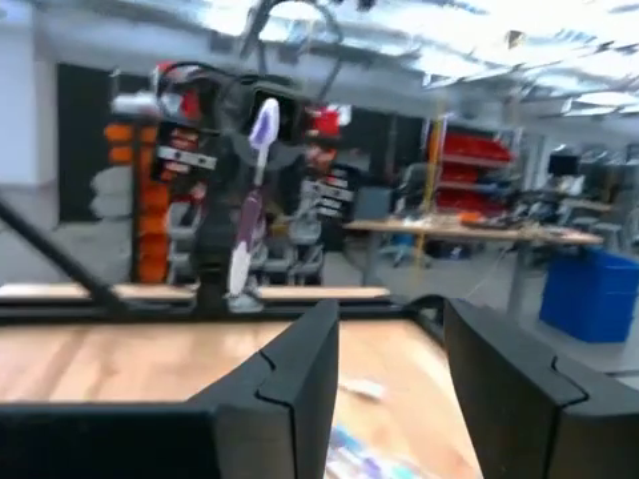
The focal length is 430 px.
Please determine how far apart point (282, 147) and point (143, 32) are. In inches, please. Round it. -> 203 inches
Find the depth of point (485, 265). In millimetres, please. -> 4919 millimetres
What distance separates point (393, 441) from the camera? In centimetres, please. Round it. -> 46 centimetres
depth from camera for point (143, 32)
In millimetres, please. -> 4710 millimetres
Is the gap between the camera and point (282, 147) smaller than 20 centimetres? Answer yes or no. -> no
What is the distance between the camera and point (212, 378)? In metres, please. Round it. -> 0.55 metres
